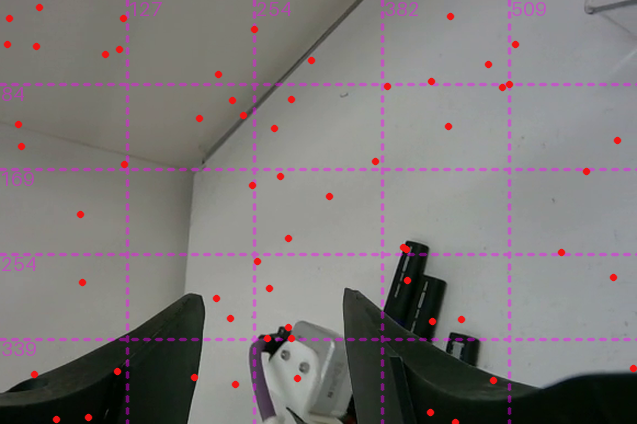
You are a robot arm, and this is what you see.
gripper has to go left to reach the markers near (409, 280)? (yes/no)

no

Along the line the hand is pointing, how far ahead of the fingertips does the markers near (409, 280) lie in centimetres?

14.2

